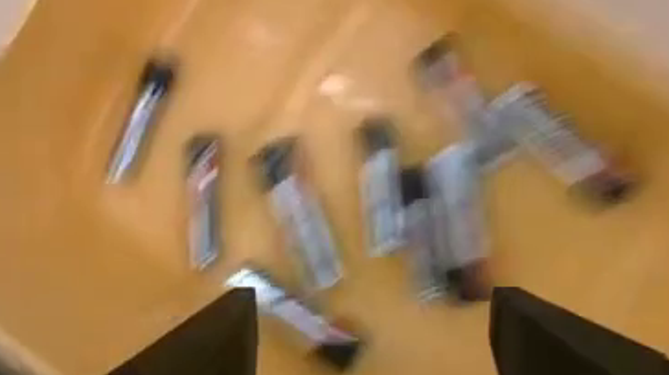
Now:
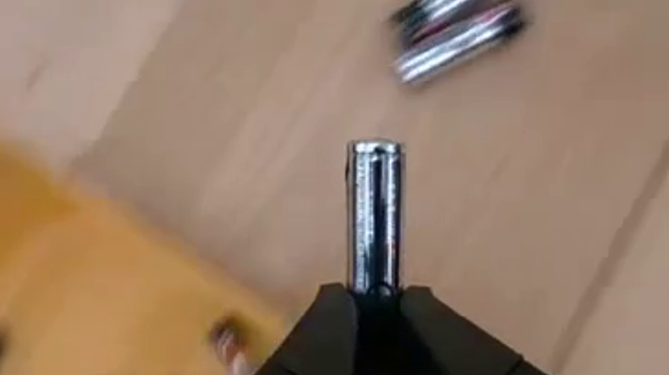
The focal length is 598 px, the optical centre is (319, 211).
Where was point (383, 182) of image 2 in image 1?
moved
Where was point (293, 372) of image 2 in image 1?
on the gripper
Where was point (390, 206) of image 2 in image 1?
moved
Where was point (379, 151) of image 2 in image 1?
moved
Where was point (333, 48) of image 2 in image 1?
out of view
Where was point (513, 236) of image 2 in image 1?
out of view
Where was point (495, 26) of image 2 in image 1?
out of view
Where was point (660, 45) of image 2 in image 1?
out of view
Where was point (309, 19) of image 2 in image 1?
out of view
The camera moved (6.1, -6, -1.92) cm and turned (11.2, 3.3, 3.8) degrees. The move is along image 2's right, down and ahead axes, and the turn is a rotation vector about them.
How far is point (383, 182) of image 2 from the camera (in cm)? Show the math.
Match in image 1: it moved, so can't triangulate
Depth by eye ≈ 10.0 cm
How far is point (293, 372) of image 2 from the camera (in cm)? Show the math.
Match in image 1: it moves with the camera, so can't triangulate
Depth by eye ≈ 7.0 cm
